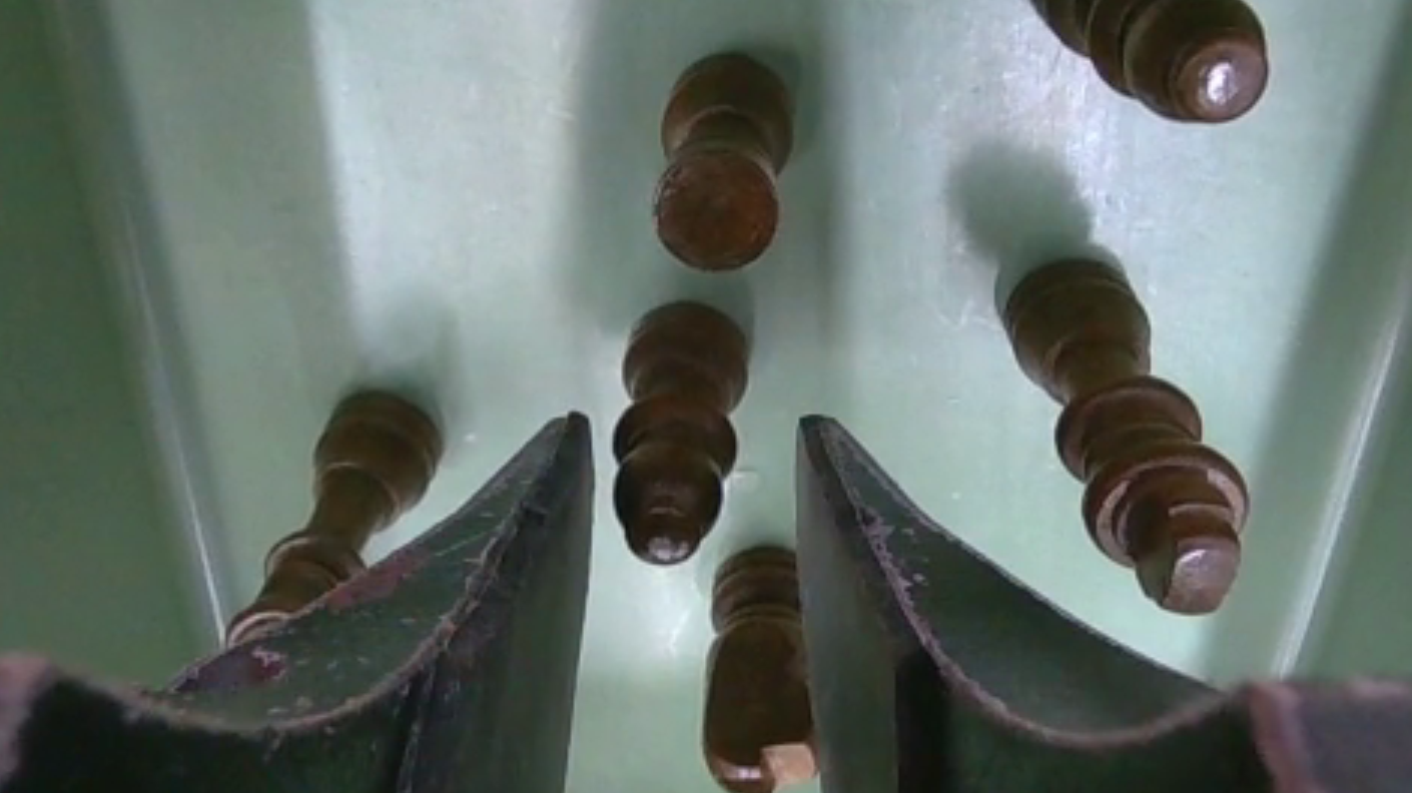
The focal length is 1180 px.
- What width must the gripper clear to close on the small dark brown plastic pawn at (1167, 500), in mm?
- Just about 15 millimetres.
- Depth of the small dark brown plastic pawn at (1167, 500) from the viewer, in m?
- Depth: 0.115 metres.
